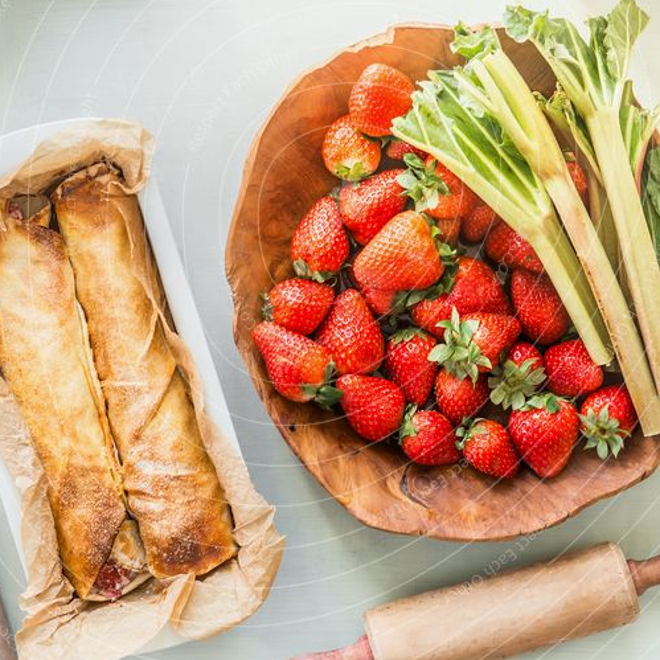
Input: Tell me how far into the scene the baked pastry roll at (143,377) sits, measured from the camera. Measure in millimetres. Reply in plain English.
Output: The distance between the lens and the baked pastry roll at (143,377) is 966 millimetres.
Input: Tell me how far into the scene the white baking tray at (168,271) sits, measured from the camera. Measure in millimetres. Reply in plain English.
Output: The distance between the lens and the white baking tray at (168,271) is 970 millimetres.
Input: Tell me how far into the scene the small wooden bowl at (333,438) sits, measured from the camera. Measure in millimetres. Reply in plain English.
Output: The distance between the lens and the small wooden bowl at (333,438) is 965 millimetres.
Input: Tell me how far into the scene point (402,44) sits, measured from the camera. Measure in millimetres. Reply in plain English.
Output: The distance between the lens and point (402,44) is 968 millimetres.
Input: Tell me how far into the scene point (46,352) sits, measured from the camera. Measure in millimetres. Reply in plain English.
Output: The distance between the lens and point (46,352) is 964 millimetres.
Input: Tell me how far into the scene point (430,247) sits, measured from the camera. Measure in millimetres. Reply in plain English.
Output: The distance between the lens and point (430,247) is 955 millimetres.
